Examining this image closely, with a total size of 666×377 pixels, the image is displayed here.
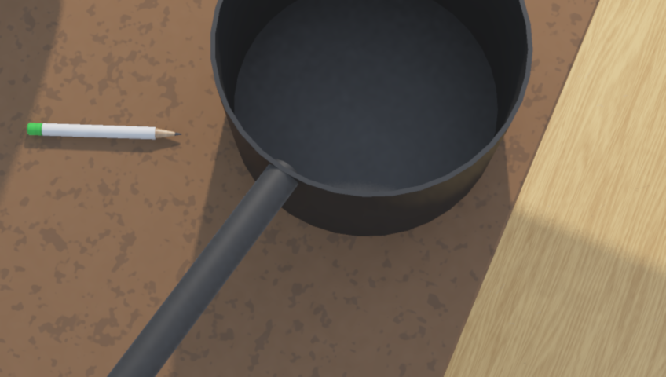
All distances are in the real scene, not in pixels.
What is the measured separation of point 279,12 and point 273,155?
10.9cm

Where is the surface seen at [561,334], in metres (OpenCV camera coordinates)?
(0.302, 0.194, 1.514)

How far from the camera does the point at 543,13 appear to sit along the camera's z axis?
33.01 inches

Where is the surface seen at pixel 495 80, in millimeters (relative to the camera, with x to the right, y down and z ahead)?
(116, -77, 817)

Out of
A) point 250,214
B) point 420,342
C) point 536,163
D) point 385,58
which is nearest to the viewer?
point 250,214

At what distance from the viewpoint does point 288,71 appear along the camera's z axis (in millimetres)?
821

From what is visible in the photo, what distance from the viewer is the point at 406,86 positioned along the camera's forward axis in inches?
32.22

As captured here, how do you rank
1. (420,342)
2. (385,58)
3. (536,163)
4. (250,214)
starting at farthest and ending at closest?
(536,163), (385,58), (420,342), (250,214)

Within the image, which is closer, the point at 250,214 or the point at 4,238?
the point at 250,214

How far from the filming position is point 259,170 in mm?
742

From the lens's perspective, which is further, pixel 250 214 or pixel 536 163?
pixel 536 163

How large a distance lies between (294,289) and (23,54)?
263 mm

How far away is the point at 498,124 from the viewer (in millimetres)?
799

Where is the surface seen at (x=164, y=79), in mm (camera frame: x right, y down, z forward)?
(-121, -78, 824)

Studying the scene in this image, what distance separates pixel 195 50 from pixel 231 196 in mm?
114

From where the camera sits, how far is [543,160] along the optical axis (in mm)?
1579

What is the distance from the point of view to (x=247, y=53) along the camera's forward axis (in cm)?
82.5

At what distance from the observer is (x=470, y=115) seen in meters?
0.813

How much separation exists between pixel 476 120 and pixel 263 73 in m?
0.156

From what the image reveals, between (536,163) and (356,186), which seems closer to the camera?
(356,186)

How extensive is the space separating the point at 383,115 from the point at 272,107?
0.080 meters

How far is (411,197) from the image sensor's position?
696mm

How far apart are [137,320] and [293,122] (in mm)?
176
